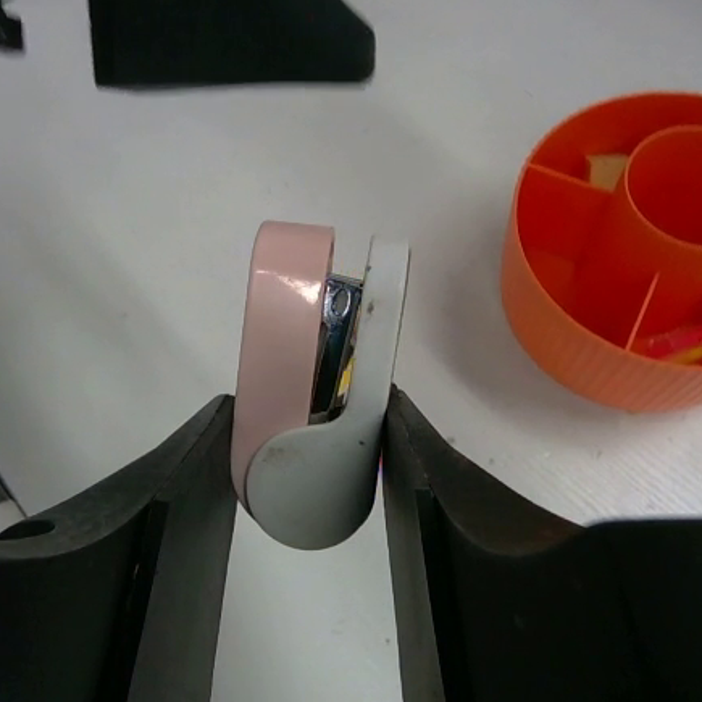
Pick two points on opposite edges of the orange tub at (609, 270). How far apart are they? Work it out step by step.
Real size ≈ 15.6 cm
Edge pixels: (674, 94), (674, 409)
Apparent size = 409 - 94 = 315 px
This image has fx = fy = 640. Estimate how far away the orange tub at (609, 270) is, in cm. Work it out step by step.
Depth = focal length × real size / apparent size = 640 × 15.6 / 315 = 31.7 cm
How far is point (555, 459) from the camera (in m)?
0.34
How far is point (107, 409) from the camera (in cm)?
38.7
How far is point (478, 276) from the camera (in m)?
0.39
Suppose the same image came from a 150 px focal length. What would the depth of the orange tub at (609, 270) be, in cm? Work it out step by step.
Depth = focal length × real size / apparent size = 150 × 15.6 / 315 = 7.4 cm
